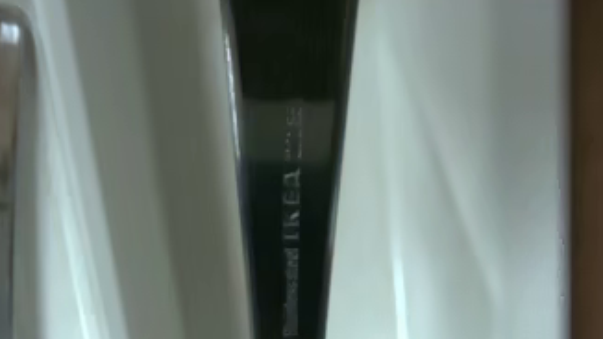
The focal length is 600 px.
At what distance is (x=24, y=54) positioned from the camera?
0.171m

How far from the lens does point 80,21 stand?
0.571 ft

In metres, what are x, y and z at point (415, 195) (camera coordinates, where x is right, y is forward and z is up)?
(0.036, 0.193, -0.009)

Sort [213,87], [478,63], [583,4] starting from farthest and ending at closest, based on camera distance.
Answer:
1. [583,4]
2. [213,87]
3. [478,63]

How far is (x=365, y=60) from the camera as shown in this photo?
19.5 cm

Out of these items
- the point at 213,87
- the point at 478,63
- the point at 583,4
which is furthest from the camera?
the point at 583,4

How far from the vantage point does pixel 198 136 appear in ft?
0.607

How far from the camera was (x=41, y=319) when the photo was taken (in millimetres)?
180

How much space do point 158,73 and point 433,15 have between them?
0.081m

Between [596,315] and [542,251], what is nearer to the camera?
[542,251]

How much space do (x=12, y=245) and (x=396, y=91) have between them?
12.6 centimetres

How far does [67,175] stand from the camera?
0.178 m

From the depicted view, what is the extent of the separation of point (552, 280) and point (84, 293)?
0.139 meters

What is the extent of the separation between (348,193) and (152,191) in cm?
6.3

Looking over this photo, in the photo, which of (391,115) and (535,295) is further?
(391,115)

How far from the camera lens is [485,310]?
0.168m

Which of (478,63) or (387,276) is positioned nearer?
(478,63)

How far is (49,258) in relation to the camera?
17.8 cm

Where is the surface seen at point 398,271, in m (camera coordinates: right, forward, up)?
(0.033, 0.203, -0.035)

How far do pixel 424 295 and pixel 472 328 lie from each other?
0.95 inches

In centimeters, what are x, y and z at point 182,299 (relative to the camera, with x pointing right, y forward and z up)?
(-3.8, 18.9, -4.2)

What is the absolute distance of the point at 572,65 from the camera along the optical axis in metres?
0.216

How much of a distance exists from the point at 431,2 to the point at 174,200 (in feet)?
0.309
